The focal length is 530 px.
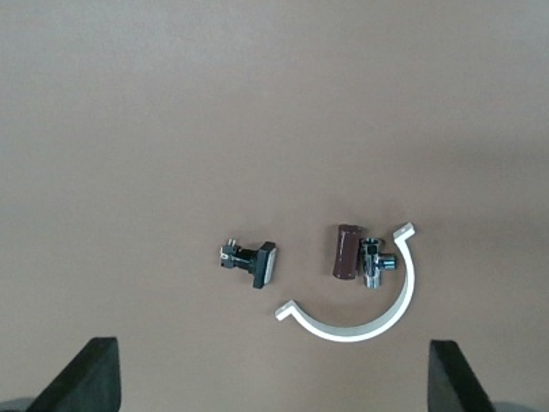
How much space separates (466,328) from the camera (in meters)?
0.655

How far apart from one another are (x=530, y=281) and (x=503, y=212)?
0.096 m

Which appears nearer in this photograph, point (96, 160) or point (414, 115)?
point (414, 115)

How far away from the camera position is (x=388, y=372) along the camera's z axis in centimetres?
68.0

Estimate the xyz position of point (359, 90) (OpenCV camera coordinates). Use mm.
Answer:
(99, -134, 597)

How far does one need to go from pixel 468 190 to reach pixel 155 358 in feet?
1.481

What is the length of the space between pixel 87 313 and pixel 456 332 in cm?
47.1

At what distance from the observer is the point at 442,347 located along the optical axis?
14.7 centimetres

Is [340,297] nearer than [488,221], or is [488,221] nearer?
[488,221]

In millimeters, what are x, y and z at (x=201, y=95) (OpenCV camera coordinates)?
(-86, -130, 617)

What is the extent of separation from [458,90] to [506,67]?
5.9cm

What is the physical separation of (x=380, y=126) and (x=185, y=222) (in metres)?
0.264

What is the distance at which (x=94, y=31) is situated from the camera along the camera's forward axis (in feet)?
2.004

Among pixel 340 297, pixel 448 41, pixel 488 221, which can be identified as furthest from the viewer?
pixel 340 297

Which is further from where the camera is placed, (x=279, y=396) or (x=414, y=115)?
(x=279, y=396)

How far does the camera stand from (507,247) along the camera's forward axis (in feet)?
2.049

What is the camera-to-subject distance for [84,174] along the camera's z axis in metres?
0.655

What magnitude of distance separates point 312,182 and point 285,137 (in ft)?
0.205

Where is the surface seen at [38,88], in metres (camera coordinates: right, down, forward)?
(-0.281, -0.141, 0.634)

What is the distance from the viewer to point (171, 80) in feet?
2.021

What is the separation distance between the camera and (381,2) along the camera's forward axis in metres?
0.570

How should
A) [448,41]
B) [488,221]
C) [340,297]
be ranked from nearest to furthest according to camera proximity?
[448,41] → [488,221] → [340,297]

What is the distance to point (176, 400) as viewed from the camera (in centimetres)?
71.9
